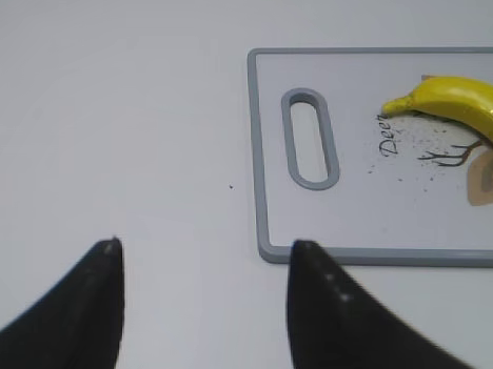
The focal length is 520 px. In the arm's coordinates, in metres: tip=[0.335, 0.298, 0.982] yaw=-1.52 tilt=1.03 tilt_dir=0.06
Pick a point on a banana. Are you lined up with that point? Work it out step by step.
Banana: at (473, 103)
Where the gripper would land if it went straight down: below the picture
Error right in the picture ≈ 0.216 m
Error up in the picture ≈ 0.236 m
Picture right, in the arm's axes = (cos(yaw), sin(yaw)) = (cos(-1.52), sin(-1.52)) = (0.051, -0.999)
Picture up, in the arm's axes = (-sin(yaw), cos(yaw)) = (0.999, 0.051)
Move = error right · picture right + error up · picture up = 0.216 · (0.051, -0.999) + 0.236 · (0.999, 0.051) = (0.247, -0.204) m
Goal = tip + move = (0.335, 0.298) + (0.247, -0.204) = (0.582, 0.094) m
Distance to move = √(0.247² + (-0.204)²) = 0.320 m
Lined up (within 0.02 m)? 0.320 ≥ 0.02, so no
